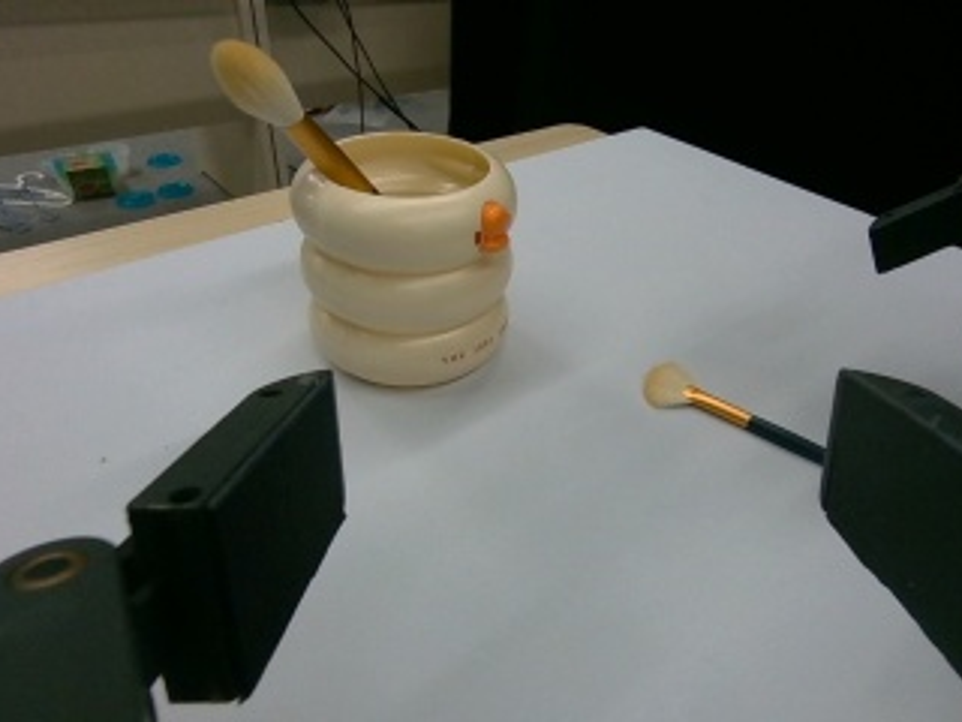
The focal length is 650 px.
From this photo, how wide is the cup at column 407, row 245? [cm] ~9.7 centimeters
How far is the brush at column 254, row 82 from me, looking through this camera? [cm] ~23.9 centimeters
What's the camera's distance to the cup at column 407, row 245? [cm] ~27.0 centimeters
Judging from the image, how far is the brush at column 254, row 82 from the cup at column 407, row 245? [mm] ~81 millimeters
